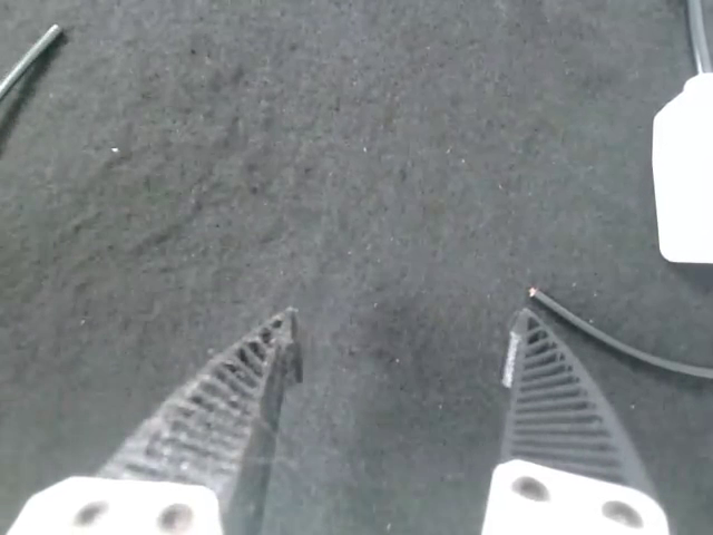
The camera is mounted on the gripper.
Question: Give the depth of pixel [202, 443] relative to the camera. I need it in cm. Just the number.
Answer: 8.6

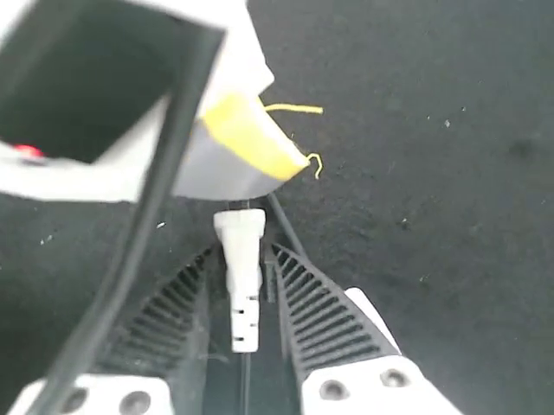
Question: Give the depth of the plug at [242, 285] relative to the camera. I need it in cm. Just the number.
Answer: 11.6

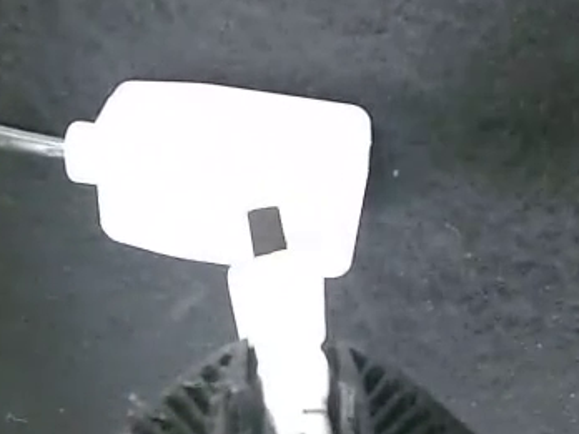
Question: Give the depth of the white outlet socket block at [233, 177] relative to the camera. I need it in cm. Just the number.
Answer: 13.7

